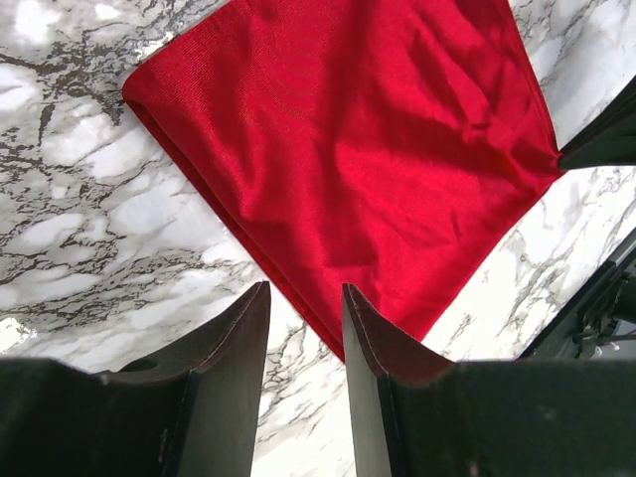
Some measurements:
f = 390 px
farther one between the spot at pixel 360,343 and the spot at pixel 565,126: spot at pixel 565,126
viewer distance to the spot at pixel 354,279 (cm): 24.4
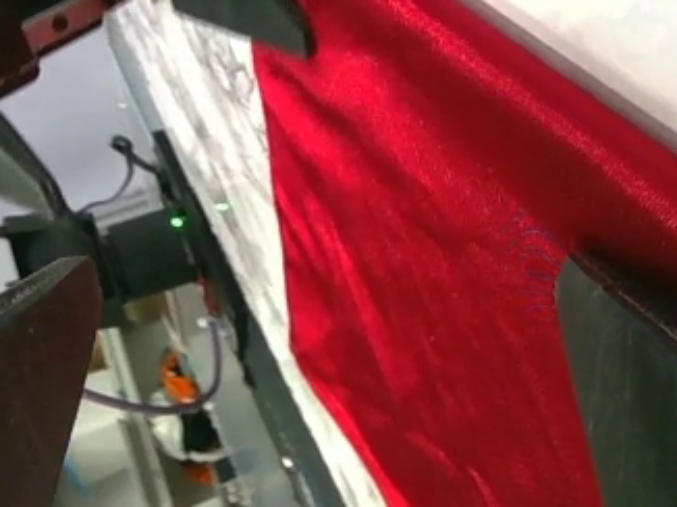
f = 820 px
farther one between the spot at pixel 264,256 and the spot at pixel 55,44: spot at pixel 264,256
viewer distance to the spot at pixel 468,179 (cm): 17.4
